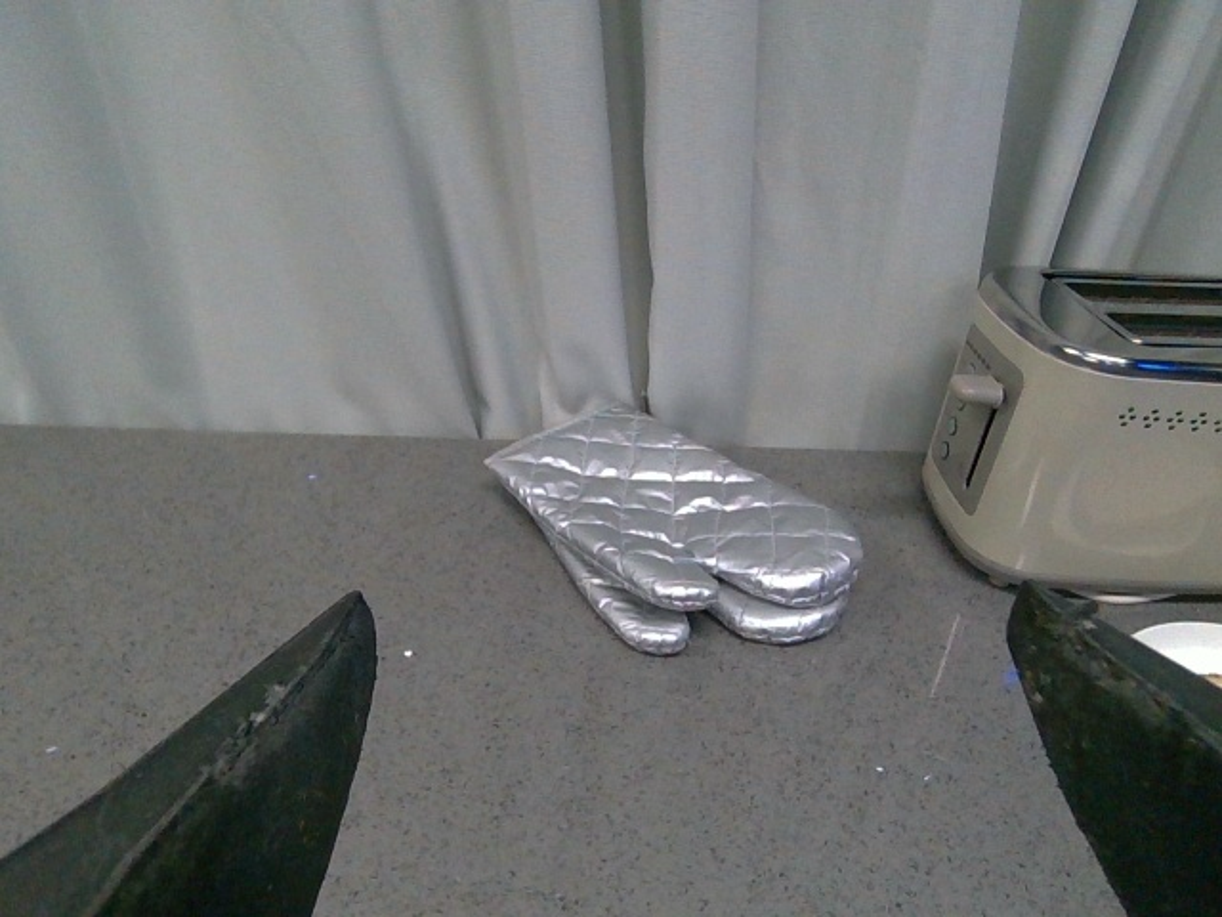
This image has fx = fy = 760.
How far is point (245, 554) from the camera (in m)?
0.554
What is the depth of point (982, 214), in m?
0.572
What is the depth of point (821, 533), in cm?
50.9
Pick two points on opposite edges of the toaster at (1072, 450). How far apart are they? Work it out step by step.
True size ≈ 23.6 cm
Endpoints: (1072, 272), (1072, 589)
Size in the image = 589 − 272 = 317 px
